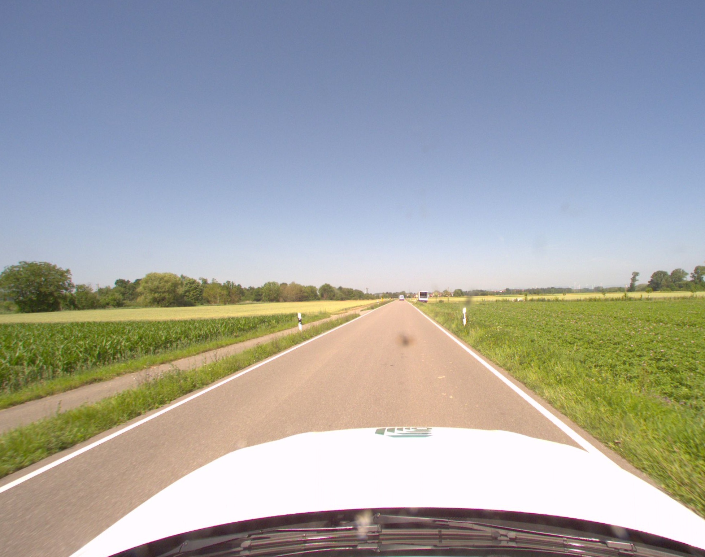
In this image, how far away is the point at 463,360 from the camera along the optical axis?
7993mm

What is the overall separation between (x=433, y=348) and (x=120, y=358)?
397 inches

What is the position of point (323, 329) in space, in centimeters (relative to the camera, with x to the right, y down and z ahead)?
(-130, 249, 1766)

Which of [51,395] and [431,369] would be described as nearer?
[431,369]

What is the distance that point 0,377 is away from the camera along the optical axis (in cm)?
908

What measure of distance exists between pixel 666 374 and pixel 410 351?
569 centimetres

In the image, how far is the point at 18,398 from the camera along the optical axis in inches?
317

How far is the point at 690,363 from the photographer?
6896 millimetres

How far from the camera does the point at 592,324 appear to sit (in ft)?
56.2

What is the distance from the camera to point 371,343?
455 inches

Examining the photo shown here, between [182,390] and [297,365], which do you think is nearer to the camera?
[182,390]

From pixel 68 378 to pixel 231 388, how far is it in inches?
241

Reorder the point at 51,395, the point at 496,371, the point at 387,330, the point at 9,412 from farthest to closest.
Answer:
1. the point at 387,330
2. the point at 51,395
3. the point at 9,412
4. the point at 496,371

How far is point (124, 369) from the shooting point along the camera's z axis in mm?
10955

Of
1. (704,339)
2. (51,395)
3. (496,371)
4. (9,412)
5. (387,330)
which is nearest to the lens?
(496,371)

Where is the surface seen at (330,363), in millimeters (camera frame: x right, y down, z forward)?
(-486, 2012, 8427)

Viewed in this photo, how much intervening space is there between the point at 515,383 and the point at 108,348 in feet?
44.0

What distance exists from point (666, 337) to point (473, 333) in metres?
7.32

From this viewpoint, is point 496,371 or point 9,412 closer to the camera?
point 496,371

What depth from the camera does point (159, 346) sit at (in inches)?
568

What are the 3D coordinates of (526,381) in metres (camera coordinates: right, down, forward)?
(3.05, 1.76, 5.67)

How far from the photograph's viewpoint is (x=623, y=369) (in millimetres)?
6266

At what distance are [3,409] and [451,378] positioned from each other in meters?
8.69
